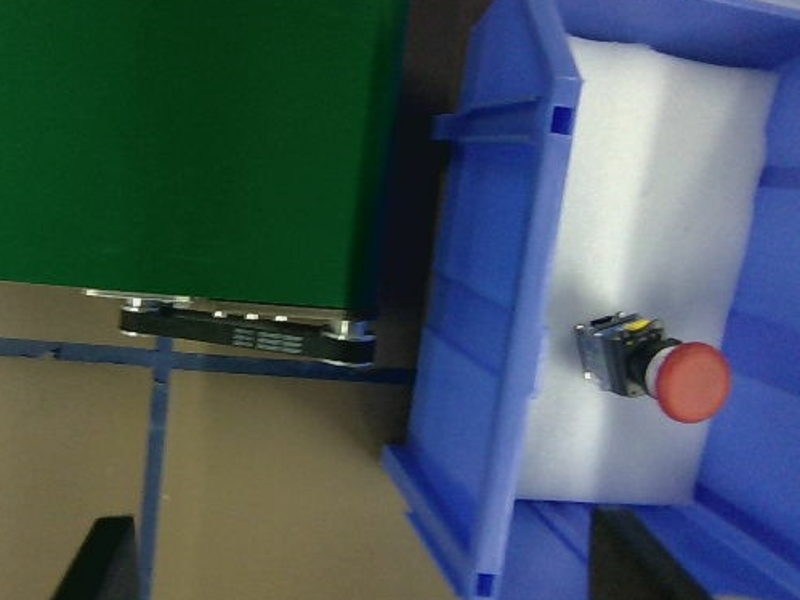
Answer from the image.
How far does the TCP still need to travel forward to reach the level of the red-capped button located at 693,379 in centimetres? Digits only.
17.9

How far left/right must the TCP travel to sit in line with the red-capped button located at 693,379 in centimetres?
right by 16.6

